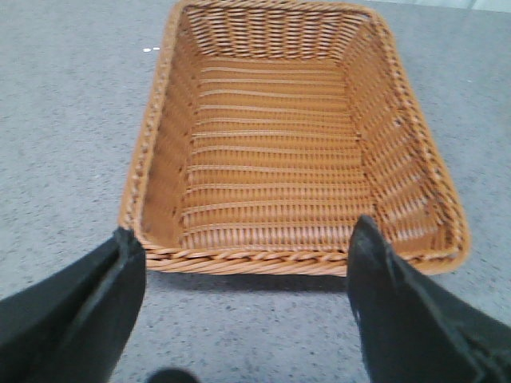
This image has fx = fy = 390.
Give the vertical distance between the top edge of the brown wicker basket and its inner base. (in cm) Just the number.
5.3
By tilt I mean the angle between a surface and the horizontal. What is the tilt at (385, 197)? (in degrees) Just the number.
56
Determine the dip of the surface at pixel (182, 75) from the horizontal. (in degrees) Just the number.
68
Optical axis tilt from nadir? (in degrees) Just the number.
38
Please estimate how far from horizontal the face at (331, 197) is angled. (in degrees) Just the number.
0
